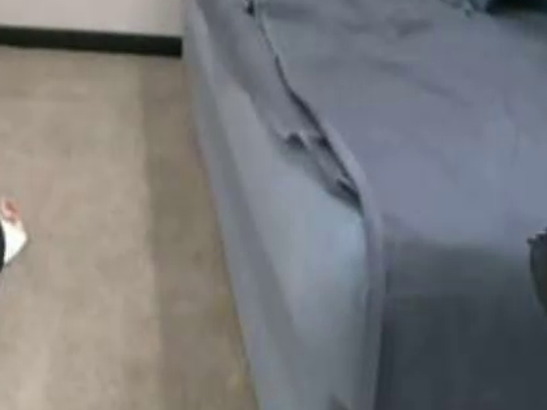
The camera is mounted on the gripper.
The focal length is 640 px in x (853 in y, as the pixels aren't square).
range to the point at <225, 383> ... 0.82 metres
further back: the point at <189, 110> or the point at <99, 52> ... the point at <99, 52>
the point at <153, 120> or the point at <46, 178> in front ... the point at <46, 178>
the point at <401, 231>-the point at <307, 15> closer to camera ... the point at <401, 231>
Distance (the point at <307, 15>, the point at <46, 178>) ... 0.58 metres
